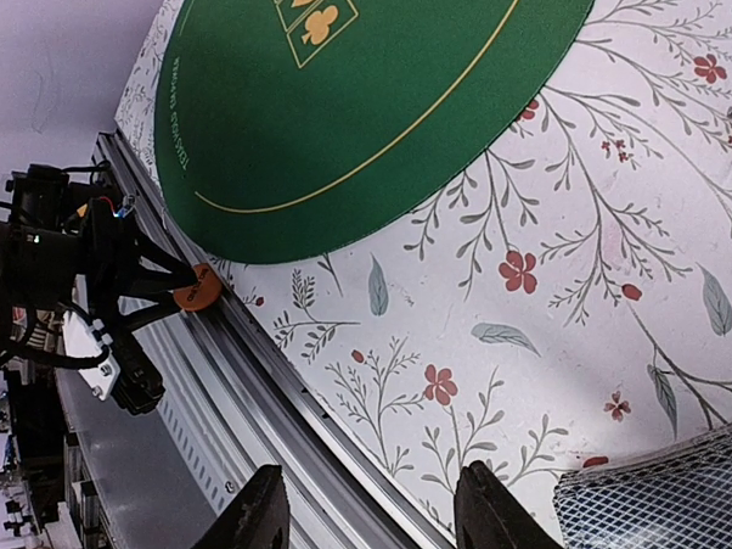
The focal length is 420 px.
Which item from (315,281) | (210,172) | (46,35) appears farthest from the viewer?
(46,35)

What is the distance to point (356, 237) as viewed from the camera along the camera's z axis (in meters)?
0.218

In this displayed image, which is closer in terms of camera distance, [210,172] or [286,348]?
[286,348]

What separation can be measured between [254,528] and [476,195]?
156 millimetres

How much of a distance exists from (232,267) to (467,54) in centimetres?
20.8

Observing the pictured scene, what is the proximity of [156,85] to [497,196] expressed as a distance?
45.4 centimetres

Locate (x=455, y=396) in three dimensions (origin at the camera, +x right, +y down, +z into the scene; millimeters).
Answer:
(40, 55, 179)

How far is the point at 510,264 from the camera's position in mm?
168

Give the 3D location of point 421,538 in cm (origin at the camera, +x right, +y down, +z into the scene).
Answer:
(2.9, 14.0, 18.8)

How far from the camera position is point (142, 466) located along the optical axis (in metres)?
0.394

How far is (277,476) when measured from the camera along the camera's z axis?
9.0 cm

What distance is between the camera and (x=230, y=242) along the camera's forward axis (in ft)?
0.949

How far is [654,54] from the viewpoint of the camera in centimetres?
12.7

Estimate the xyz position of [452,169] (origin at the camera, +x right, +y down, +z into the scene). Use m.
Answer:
(0.040, -0.048, 0.185)

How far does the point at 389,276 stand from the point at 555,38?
141mm

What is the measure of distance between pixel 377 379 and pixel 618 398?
4.57 inches

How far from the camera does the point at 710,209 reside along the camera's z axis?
0.117 meters

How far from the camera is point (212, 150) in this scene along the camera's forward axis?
12.46 inches

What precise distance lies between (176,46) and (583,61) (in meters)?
0.440

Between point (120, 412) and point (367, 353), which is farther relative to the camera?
point (120, 412)

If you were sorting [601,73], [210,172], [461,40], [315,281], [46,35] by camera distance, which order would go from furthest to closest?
[46,35]
[210,172]
[315,281]
[461,40]
[601,73]

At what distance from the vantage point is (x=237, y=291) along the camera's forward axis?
0.926 feet

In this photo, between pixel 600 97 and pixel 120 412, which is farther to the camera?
pixel 120 412
